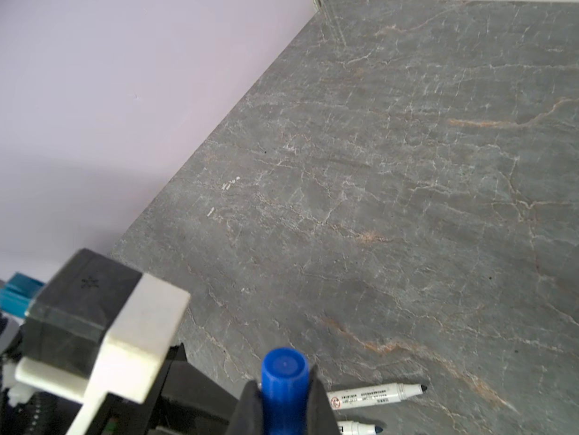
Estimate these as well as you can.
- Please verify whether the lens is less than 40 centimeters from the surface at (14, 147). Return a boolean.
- false
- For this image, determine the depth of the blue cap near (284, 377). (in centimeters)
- Approximately 8.3 centimeters.
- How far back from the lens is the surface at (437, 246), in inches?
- Depth: 12.8 inches.
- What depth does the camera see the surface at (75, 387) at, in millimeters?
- Estimated at 111 millimeters.
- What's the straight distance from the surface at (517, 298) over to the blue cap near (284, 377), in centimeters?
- I get 27.2 centimeters.
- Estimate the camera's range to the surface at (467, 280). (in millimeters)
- 297 millimeters, roughly.
